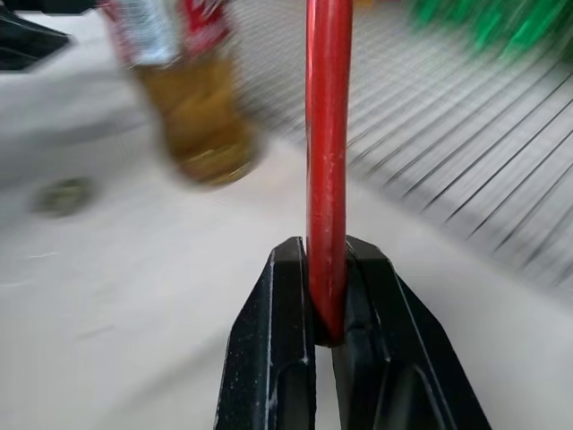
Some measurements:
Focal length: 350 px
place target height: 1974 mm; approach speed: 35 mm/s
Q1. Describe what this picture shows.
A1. A black gripper holds a red rod above a white surface, with a blurry container of amber liquid, a small round object and a ridged grey surface behind it.

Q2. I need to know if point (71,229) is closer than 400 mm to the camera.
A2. Yes.

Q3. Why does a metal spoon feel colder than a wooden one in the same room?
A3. Metal conducts heat away from your hand faster than wood does.

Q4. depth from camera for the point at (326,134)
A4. 64 mm.

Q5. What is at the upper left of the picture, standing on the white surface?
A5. A container of amber liquid

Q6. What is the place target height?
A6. 1974 mm

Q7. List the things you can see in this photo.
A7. A black gripper, a red rod, a container of amber liquid, a small round object, a ridged grey surface and something green on a white surface.

